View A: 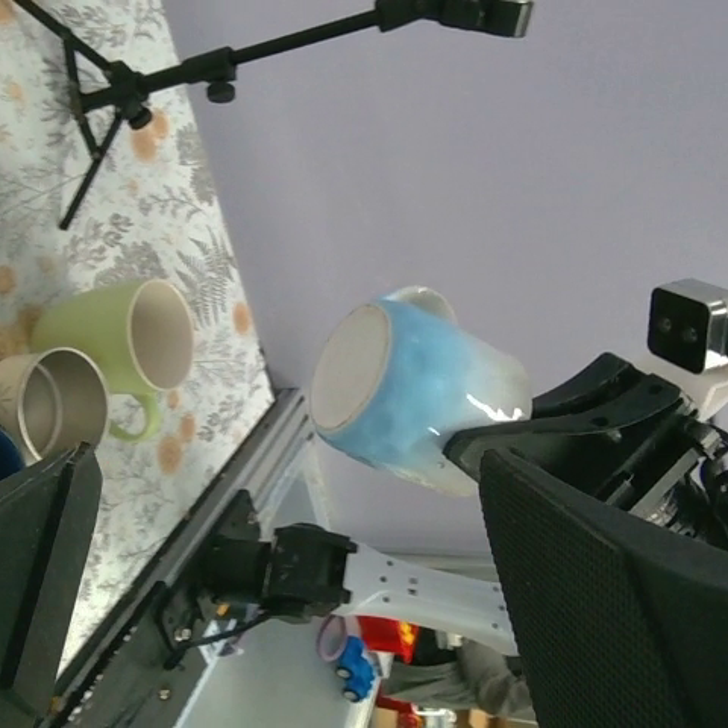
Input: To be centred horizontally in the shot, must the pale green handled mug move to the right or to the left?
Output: right
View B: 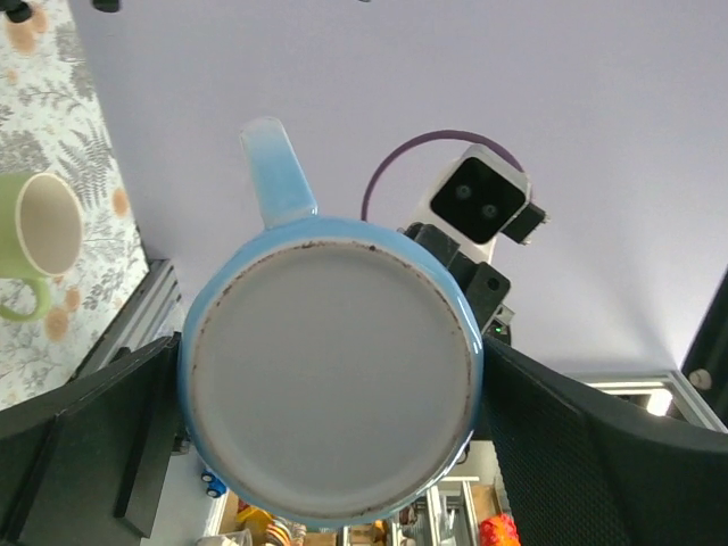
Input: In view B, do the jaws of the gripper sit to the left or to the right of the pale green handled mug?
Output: right
